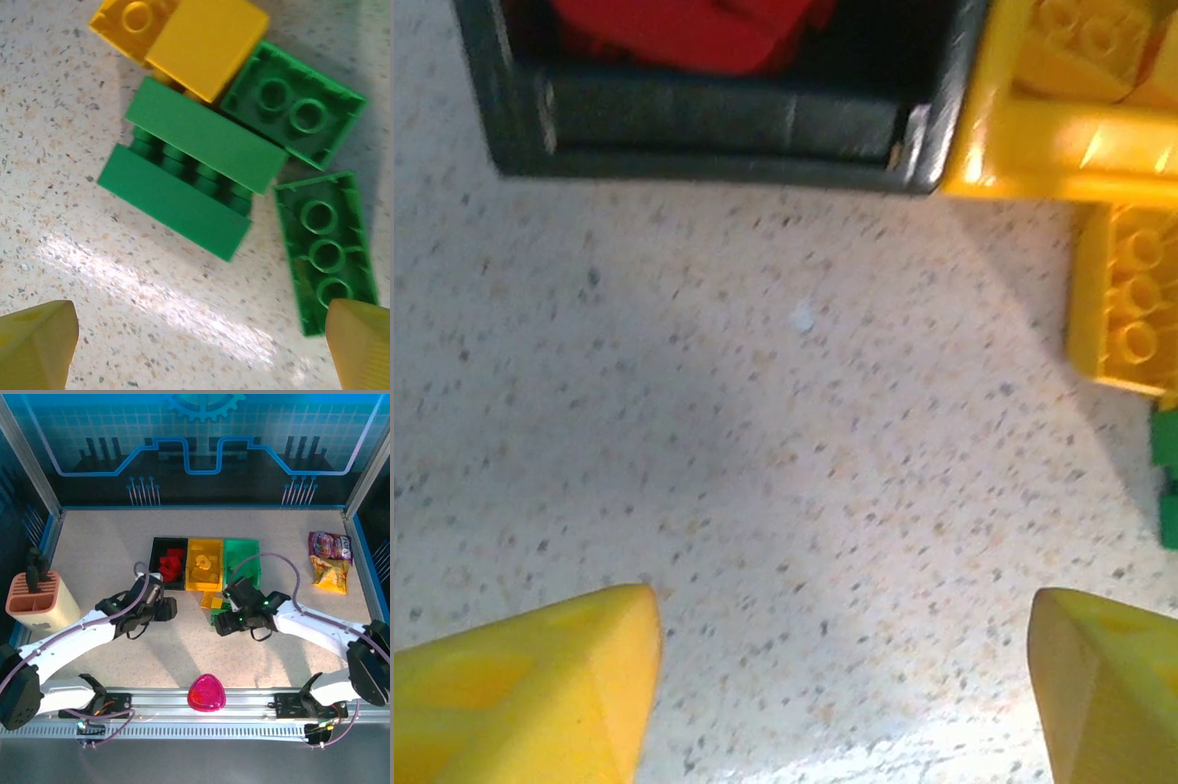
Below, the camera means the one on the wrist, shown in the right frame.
Is the target, the black bin at pixel (718, 131), left or right of where the fingers are?

left

how far in front of the tool tip is the black bin at pixel (718, 131), along the approach

approx. 11.2 centimeters

